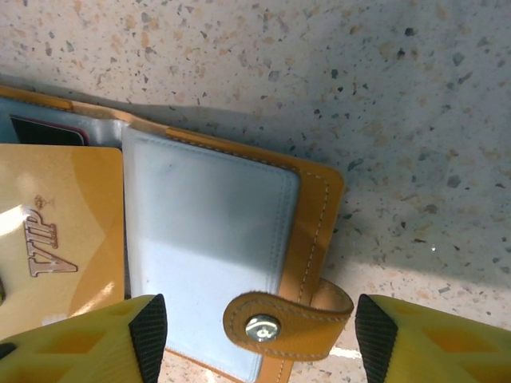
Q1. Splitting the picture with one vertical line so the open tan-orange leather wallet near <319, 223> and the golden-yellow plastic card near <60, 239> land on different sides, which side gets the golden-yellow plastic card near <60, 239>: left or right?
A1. left

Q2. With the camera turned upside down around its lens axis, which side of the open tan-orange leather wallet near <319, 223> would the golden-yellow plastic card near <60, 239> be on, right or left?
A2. right

